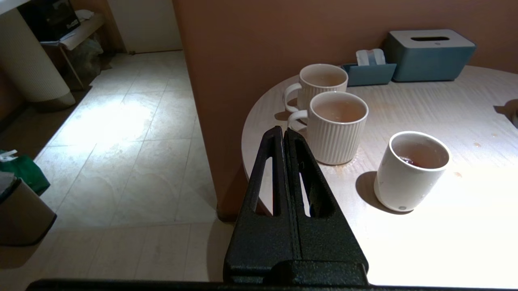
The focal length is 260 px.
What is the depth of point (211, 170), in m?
1.031
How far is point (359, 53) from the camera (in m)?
0.673
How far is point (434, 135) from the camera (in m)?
0.520
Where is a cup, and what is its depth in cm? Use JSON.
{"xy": [410, 169], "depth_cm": 32.6}
